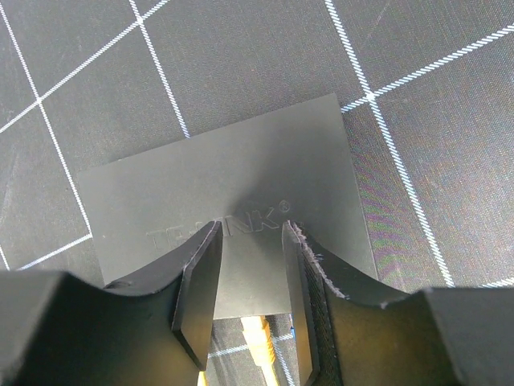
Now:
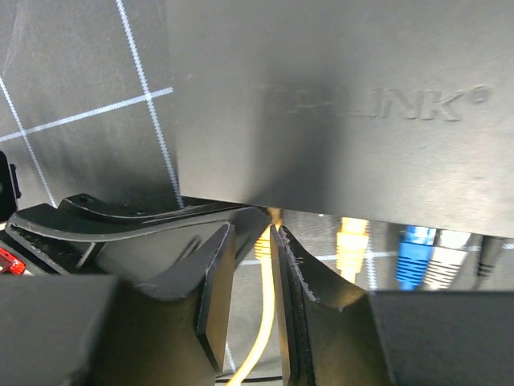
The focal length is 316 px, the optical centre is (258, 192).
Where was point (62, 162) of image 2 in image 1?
hidden
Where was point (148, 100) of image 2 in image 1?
[92, 237]
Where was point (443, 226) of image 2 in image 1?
hidden
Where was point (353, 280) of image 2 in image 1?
[271, 368]
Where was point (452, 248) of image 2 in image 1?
hidden
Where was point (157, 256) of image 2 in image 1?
hidden
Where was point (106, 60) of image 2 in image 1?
[63, 213]
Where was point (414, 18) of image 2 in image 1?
[224, 164]
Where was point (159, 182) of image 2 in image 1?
hidden
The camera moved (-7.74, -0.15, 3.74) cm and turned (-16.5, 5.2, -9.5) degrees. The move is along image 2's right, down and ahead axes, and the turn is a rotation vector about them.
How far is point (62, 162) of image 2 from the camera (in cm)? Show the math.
Match in image 1: hidden, so can't triangulate
Depth by eye ≈ 20.9 cm
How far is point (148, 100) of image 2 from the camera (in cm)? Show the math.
Match in image 1: (92, 237)
Lens distortion: small
Corrected for the turn = (92, 237) rotated by (16.5, -5.2, 9.5) degrees = (53, 113)
Shift in x = 53 - 148 = -95 px
Pixels from centre = 53 - 258 = -205 px
Depth = (focal length * move right - pixels from centre * move ahead) / shift = (316 * (-7.74) - (-205) * 3.74) / (-95) = (-2445.84 - (-766.7)) / (-95) = -1679.14 / (-95) = 17.7 cm
